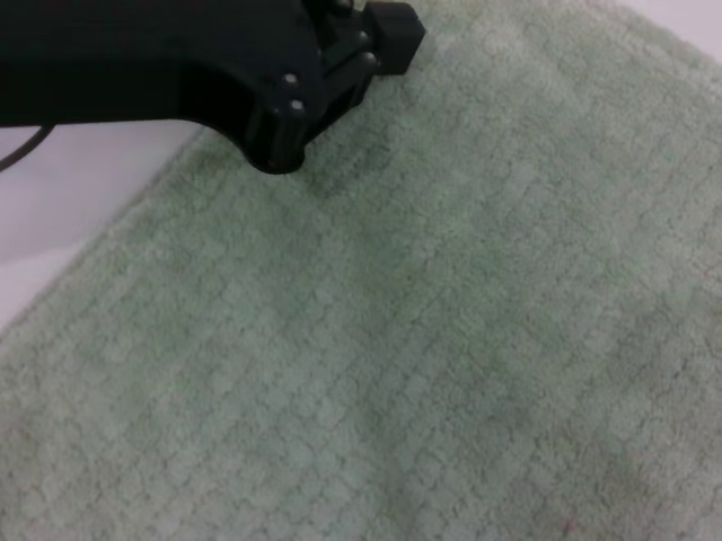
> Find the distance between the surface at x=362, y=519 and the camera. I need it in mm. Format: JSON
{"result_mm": 201}
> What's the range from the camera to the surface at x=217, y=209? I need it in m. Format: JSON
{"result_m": 0.239}
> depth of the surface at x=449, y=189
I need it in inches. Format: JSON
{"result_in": 9.2}
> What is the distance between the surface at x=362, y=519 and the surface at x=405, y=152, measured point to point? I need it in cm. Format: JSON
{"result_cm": 12.2}
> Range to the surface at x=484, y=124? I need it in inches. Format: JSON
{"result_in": 9.5}
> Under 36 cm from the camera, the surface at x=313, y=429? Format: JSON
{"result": true}
